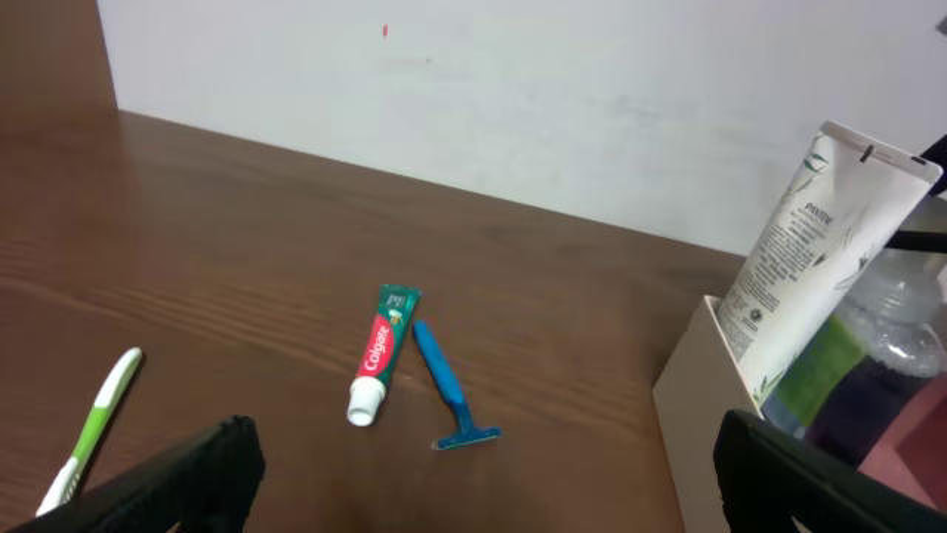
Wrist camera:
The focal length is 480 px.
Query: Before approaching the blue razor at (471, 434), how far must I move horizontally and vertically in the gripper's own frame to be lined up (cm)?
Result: left: 0.4 cm, down: 14.8 cm
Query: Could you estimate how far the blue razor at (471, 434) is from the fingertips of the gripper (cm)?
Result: ~20.9 cm
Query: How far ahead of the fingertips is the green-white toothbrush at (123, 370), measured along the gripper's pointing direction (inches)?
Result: ~6.1 in
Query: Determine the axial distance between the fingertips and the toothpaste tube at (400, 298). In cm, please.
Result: ~26.5 cm
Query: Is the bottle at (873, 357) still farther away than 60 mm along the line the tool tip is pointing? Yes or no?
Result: yes
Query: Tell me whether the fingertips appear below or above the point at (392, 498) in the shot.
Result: above
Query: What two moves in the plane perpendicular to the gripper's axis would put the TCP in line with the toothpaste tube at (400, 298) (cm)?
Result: left: 6.2 cm, down: 11.9 cm
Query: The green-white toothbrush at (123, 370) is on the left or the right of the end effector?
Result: left
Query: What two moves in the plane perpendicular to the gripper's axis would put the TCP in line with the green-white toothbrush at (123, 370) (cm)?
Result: left: 20.9 cm, down: 10.6 cm
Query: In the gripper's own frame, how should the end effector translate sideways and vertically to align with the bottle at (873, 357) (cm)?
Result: right: 21.0 cm, down: 8.1 cm
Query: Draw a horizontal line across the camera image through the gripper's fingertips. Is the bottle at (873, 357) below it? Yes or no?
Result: no
